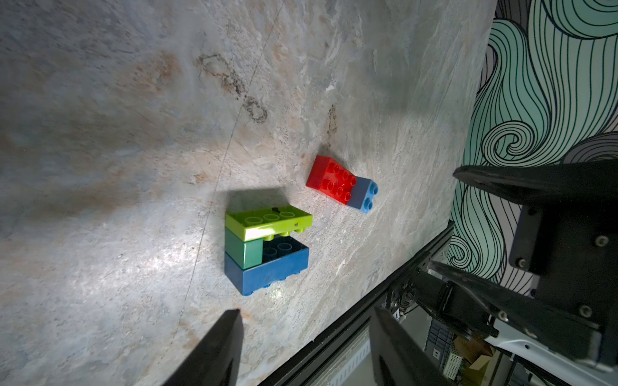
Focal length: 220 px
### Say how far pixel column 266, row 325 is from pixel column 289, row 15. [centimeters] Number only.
25.8

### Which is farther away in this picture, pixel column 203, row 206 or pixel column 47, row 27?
pixel column 203, row 206

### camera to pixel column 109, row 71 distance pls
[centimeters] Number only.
10.7

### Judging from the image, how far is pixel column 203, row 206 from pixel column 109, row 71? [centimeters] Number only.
8.3

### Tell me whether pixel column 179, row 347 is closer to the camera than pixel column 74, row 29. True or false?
false

